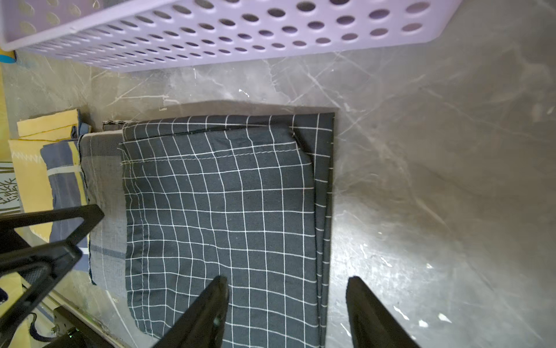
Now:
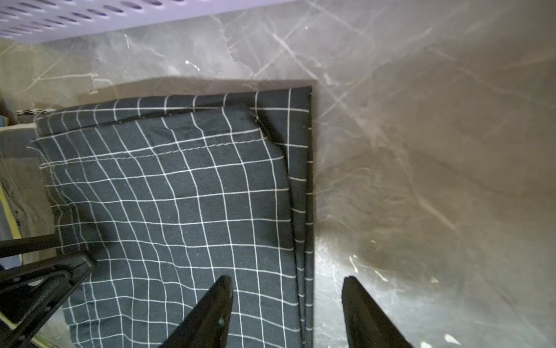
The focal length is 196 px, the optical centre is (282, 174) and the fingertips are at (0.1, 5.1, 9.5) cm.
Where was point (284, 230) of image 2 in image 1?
[308, 220]
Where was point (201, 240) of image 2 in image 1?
[240, 226]
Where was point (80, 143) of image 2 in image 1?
[157, 147]
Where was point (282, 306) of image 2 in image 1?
[303, 284]
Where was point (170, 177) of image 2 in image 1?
[223, 175]
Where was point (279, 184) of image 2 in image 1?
[306, 184]
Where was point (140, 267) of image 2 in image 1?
[187, 248]
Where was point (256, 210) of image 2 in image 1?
[287, 203]
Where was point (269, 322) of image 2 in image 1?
[291, 298]
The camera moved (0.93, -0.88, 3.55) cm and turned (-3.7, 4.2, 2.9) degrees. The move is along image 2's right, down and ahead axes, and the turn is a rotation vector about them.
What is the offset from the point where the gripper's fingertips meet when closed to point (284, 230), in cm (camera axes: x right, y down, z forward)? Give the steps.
Match in image 1: (308, 220)
Lens distortion: small
Corrected for the turn = (308, 220) rotated by (3.7, -4.2, -2.9) degrees = (295, 206)
Shift in y = 206 - 230 = -24 px
Pixels from centre = 206 - 174 = 32 px
Depth = (focal length · move down - pixels from centre · move ahead) / shift = (196 · (-0.88) - 32 · 3.55) / (-24) = (-172.48 - 113.6) / (-24) = -286.08 / (-24) = 11.9 cm
Right of the camera ≈ 0.1 cm
Down from the camera ≈ 3.1 cm
From the fingertips = (right, down, depth) - fingertips = (0.1, 3.1, 11.9) - (0.1, 5.1, 9.5) = (0.0, -2.0, 2.4) cm
Between the fingers? no
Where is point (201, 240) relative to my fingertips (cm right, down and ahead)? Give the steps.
Match in image 1: (240, 226)
Lens distortion: small
Corrected for the turn = (240, 226) rotated by (3.7, -4.2, -2.9) degrees = (228, 216)
Shift in x = 228 - 201 = 27 px
Pixels from centre = 228 - 282 = -54 px
Depth = (focal length · move right - pixels from centre · move ahead) / shift = (196 · 0.93 - (-54) · 3.55) / 27 = (182.28 - (-191.7)) / 27 = 373.98 / 27 = 13.9 cm
Right of the camera ≈ -5.8 cm
Down from the camera ≈ 4.3 cm
From the fingertips = (right, down, depth) - fingertips = (-5.8, 4.3, 13.9) - (0.1, 5.1, 9.5) = (-5.9, -0.8, 4.4) cm
Between the fingers? no
